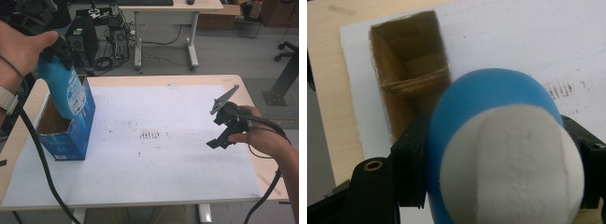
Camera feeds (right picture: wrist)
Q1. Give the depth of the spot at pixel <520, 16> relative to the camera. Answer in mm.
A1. 461 millimetres

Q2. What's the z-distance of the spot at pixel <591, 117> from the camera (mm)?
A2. 436 millimetres

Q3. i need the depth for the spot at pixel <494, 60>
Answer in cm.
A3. 45.7 centimetres

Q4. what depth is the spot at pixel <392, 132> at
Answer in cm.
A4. 29.3 centimetres

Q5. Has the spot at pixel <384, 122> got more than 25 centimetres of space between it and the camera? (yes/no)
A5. yes

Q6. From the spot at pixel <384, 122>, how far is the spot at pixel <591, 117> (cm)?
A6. 46.8 centimetres

